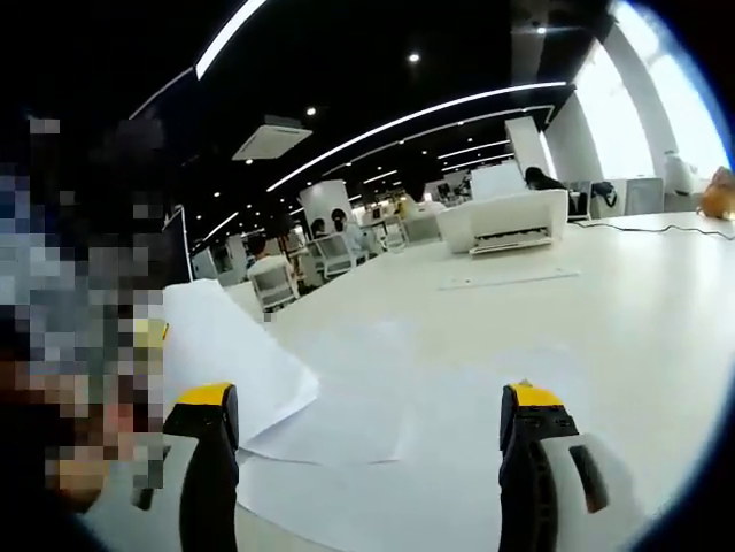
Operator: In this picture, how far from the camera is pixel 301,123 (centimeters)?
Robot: 286.2 cm
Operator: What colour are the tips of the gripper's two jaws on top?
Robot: Yellow
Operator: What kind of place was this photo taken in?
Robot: It was taken in a large open-plan office with a dark ceiling and strip lights.
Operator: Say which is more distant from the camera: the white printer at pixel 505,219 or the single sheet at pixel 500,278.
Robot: the white printer
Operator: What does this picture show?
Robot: A two-jawed gripper is held over loose sheets of paper on a table, with a printer further back and people sitting in a large office behind it.
